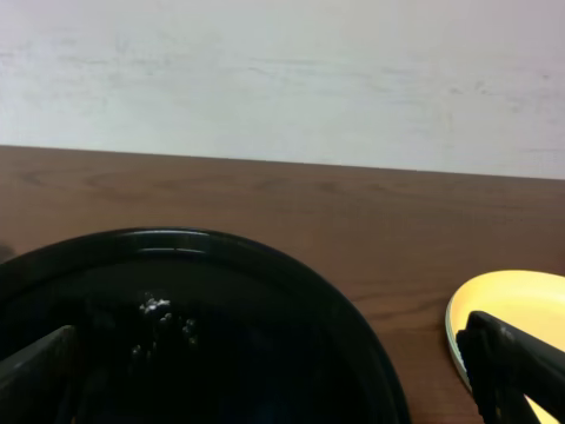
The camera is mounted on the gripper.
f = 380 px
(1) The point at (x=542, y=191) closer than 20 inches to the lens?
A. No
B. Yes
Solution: A
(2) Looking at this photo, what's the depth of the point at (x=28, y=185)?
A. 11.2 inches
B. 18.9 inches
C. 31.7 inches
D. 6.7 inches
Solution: B
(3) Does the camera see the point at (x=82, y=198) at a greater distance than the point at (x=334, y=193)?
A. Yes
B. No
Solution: B
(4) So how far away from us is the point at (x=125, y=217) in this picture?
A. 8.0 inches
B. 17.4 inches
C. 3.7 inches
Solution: B
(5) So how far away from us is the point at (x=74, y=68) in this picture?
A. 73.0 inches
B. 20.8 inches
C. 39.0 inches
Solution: B
